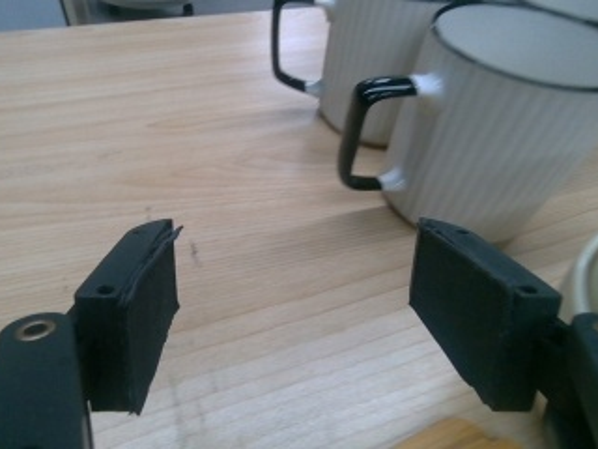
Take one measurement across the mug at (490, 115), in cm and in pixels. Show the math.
True span ≈ 8.7 cm
Opposite edges: (421, 52), (561, 181)
Span in pixels = √((561 - 421)² + (181 - 52)²) = 190 px
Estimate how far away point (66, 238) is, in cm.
21.3
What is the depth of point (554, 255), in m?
0.219
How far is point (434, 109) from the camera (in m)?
0.178
